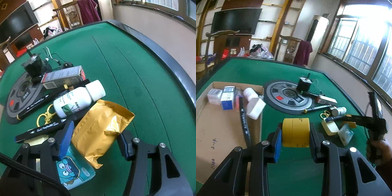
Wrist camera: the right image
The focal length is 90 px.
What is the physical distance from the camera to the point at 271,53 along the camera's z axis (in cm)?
189.8

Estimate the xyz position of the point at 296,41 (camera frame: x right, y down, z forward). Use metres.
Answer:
(0.036, -0.798, 1.136)

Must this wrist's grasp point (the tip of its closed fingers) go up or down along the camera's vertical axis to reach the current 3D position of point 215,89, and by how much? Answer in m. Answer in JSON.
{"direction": "up", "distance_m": 0.069}

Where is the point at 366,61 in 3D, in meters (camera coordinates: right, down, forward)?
(1.156, -0.603, 1.069)

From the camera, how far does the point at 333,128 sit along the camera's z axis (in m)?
0.26

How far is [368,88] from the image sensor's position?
0.92 m

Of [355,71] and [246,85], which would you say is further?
[355,71]

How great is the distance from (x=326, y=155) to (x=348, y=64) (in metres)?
1.67

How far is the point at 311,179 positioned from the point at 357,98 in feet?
4.21

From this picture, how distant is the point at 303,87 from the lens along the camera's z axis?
393 millimetres

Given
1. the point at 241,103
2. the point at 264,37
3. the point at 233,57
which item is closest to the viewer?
the point at 241,103

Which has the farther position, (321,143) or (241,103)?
(241,103)

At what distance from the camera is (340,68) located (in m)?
1.39

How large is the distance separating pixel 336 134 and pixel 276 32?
83.80 inches

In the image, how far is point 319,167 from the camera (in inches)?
6.61

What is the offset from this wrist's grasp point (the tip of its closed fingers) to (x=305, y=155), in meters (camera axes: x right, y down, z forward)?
(0.027, 0.094, 0.059)

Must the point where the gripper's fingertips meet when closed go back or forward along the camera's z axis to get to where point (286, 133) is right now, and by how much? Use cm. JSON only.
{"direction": "back", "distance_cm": 3.3}

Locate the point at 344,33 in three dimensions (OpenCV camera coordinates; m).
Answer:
(1.079, -1.429, 1.422)

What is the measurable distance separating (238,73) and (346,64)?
5.274 feet

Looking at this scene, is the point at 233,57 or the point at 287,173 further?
the point at 233,57

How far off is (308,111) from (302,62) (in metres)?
1.10

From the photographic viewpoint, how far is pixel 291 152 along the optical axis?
187 mm

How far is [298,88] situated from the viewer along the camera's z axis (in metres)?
0.41

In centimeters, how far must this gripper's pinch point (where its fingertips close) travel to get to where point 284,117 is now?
14.3

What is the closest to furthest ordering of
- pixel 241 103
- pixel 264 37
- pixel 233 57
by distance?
pixel 241 103 → pixel 233 57 → pixel 264 37

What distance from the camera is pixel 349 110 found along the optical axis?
1.388 feet

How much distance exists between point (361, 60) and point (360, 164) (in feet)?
5.56
